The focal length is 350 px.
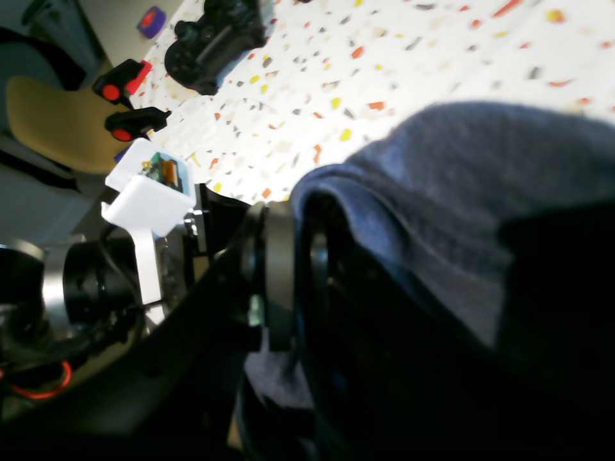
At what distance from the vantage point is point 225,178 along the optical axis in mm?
346

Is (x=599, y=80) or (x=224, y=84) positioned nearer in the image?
(x=599, y=80)

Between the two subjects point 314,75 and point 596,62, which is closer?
point 596,62

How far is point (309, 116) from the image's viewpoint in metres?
0.315

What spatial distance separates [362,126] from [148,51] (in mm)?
443

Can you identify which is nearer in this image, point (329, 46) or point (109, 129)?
point (329, 46)

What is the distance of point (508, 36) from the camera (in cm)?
24.8

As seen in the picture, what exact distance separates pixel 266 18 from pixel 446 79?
246mm

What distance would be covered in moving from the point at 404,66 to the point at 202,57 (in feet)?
0.758

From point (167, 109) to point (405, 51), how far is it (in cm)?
31.2

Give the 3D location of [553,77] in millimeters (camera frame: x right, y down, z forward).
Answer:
(153, -95, 223)

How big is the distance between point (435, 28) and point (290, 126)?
14.0 centimetres

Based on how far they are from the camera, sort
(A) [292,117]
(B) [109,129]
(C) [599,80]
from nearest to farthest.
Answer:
(C) [599,80]
(A) [292,117]
(B) [109,129]

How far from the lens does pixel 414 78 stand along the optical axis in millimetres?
275

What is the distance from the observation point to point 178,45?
0.404m

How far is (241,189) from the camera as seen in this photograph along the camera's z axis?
1.072ft

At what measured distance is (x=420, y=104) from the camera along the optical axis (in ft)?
0.866

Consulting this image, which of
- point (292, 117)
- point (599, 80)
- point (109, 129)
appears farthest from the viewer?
point (109, 129)

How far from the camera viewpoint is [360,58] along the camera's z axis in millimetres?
309

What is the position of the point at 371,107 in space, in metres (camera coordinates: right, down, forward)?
(0.051, -0.099, 0.285)

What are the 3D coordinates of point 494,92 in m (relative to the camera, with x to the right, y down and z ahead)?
(0.124, -0.092, 0.239)

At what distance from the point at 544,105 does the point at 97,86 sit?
1.961ft

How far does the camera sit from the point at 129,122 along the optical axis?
1.525 ft
